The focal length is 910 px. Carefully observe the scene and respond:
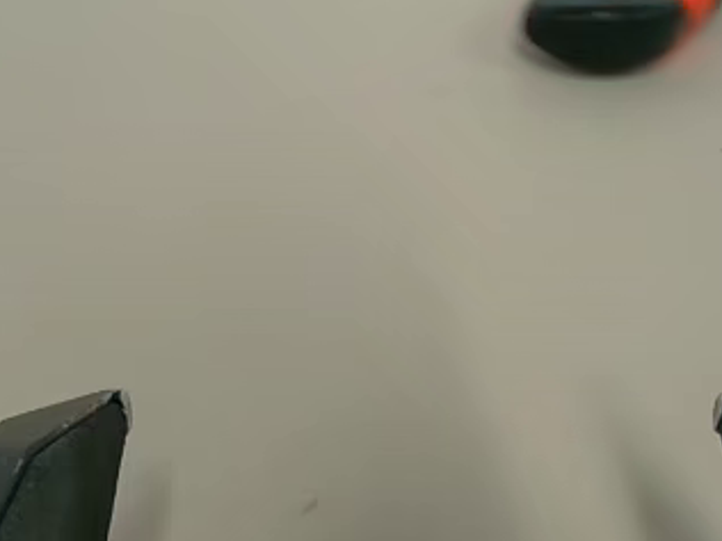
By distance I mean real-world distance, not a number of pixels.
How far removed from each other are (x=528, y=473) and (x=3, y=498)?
7.9 cm

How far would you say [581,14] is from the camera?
8.31 inches

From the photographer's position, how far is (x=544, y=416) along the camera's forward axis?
13.4cm

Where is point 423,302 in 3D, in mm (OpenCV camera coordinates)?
(10, 6, 152)

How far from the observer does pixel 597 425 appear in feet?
0.437

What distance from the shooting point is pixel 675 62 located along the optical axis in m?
0.217

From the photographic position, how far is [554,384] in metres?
0.139

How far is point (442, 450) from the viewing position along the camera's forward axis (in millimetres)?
128

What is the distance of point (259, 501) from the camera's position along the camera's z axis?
0.396 feet

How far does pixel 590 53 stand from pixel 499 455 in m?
0.119

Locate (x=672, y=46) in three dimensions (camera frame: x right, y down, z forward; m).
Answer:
(0.073, -0.052, 0.217)

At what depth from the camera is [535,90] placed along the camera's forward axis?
20.6cm

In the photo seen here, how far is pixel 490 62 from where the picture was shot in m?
0.215

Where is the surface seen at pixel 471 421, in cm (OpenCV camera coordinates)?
(1.7, 2.3, 13.3)
